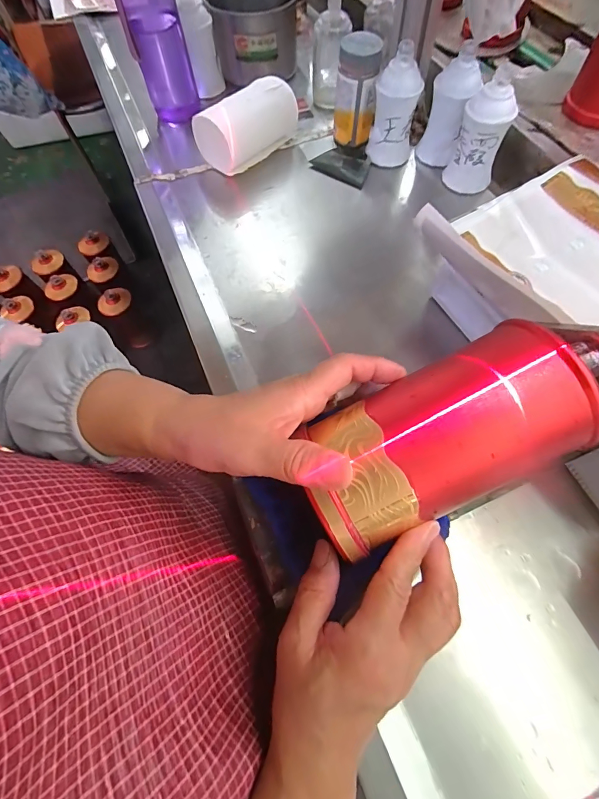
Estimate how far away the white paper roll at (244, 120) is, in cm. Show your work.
Edge pixels: (199, 152), (295, 97)
Actual size ≈ 14.9 cm
Apparent size = sqrt((295 - 199)^2 + (152 - 97)^2) = 111 px
Focal length ≈ 370 px
Depth = focal length * actual size / apparent size = 370 * 14.9 / 111 = 49.7 cm
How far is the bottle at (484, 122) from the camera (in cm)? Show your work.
Edge pixels: (506, 67), (455, 192)
Actual size ≈ 16.1 cm
Apparent size = sqrt((506 - 455)^2 + (192 - 67)^2) = 135 px
Depth = focal length * actual size / apparent size = 370 * 16.1 / 135 = 44.1 cm
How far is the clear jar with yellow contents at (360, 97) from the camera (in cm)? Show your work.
Edge pixels: (364, 31), (350, 148)
Actual size ≈ 15.5 cm
Apparent size = sqrt((364 - 350)^2 + (148 - 31)^2) = 118 px
Depth = focal length * actual size / apparent size = 370 * 15.5 / 118 = 48.6 cm
